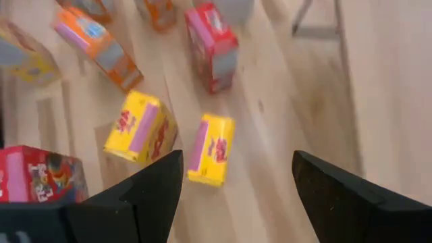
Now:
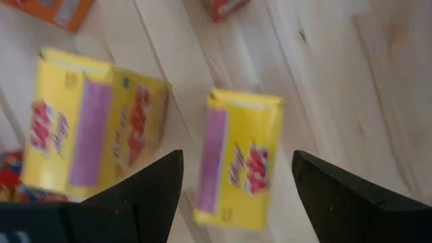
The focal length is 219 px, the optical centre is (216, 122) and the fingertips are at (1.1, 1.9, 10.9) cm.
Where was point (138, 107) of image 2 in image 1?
[163, 127]
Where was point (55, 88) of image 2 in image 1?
[134, 105]
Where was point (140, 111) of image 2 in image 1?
[163, 130]
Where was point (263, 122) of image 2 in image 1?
[224, 127]
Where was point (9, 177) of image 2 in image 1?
[67, 170]
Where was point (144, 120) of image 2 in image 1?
[163, 137]
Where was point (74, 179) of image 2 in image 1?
[132, 147]
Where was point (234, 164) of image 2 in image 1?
[209, 146]
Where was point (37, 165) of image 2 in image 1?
[116, 138]
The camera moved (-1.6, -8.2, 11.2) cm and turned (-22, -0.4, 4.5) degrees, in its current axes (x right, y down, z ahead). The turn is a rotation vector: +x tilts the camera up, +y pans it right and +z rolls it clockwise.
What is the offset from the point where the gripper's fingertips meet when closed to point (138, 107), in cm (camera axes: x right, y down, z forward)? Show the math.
Match in image 1: (163, 127)
Lens distortion: small
Without the rotation = (163, 127) rotated by (22, 0.4, -4.5) degrees = (158, 44)
Parallax in y = 44 - 107 = -63 px
Pixels from centre = 44 - 122 = -78 px
Depth = (focal length * move down - pixels from centre * move ahead) / parallax = (219 * (-8.2) - (-78) * 11.2) / (-63) = (-1795.8 - (-873.6)) / (-63) = -922.2 / (-63) = 14.6 cm
Right of the camera = (x - centre x) * depth / focal length = (138 - 216) * 14.6 / 219 = -5.2 cm
Down from the camera = (y - centre y) * depth / focal length = (107 - 122) * 14.6 / 219 = -1.0 cm
Offset = (right, down, depth) - fingertips = (-5.2, -1.0, 14.6) - (1.1, 1.9, 10.9) = (-6.3, -2.9, 3.7) cm
Between the fingers? no
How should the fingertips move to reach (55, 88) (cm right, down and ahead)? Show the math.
Match in image 1: (134, 105)
Lens distortion: small
Without the rotation = (134, 105) rotated by (22, 0.4, -4.5) degrees = (122, 21)
Parallax in x = 122 - 55 = 67 px
Pixels from centre = 122 - 216 = -94 px
Depth = (focal length * move right - pixels from centre * move ahead) / parallax = (219 * (-1.6) - (-94) * 11.2) / 67 = (-350.4 - (-1052.8)) / 67 = 702.4 / 67 = 10.5 cm
Right of the camera ~ -7.9 cm
Down from the camera ~ -1.6 cm
Offset = (right, down, depth) - fingertips = (-7.9, -1.6, 10.5) - (1.1, 1.9, 10.9) = (-9.0, -3.5, -0.4) cm
Between the fingers? no
